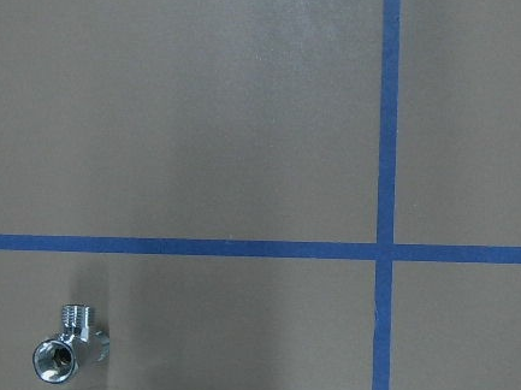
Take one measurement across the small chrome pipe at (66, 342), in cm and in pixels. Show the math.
True size ≈ 3.9 cm
Endpoints: (33, 362), (93, 327)
Size in pixels = √((93 − 33)² + (362 − 327)²) = 69 px
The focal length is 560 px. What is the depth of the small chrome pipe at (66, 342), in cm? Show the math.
Distance from the camera = focal length × true size ÷ size in pixels = 560 × 3.9 ÷ 69 = 31.7 cm
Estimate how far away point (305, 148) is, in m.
0.346
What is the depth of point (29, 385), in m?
0.361
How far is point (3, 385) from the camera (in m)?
0.363
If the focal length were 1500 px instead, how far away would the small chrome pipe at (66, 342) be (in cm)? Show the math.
Distance from the camera = focal length × true size ÷ size in pixels = 1500 × 3.9 ÷ 69 = 84.8 cm
